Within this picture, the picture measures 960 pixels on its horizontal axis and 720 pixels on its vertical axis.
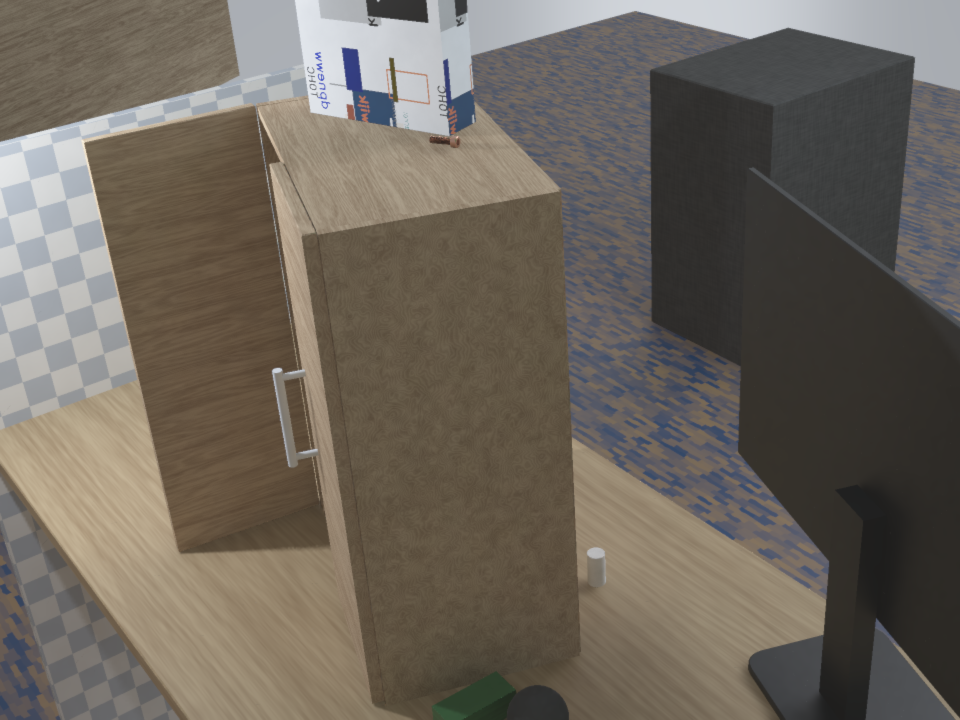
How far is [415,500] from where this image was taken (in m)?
1.332

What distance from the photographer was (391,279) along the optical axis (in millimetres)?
1209

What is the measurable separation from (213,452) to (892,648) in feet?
2.865

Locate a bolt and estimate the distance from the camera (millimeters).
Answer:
(446, 140), 1341 millimeters

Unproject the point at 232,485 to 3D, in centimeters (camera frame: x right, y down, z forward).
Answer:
(-33.1, 16.8, 172.0)

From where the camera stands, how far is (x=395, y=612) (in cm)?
139.3

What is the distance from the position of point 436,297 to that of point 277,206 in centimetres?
23.1

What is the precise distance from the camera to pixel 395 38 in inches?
53.40

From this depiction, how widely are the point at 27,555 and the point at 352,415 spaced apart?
3.696 feet

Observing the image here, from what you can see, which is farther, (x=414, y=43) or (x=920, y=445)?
(x=414, y=43)

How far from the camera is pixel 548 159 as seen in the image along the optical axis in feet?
17.840

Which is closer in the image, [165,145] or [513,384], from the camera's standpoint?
[513,384]

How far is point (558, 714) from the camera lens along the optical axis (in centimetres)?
135.0

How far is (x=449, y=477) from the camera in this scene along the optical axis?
1331 millimetres

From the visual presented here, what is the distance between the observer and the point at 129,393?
6.943 ft

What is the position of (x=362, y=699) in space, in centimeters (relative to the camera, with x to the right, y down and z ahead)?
(-13.4, 38.6, 146.3)

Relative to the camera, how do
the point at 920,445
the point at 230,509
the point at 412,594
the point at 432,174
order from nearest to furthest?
the point at 920,445, the point at 432,174, the point at 412,594, the point at 230,509

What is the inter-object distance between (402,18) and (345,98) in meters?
0.135
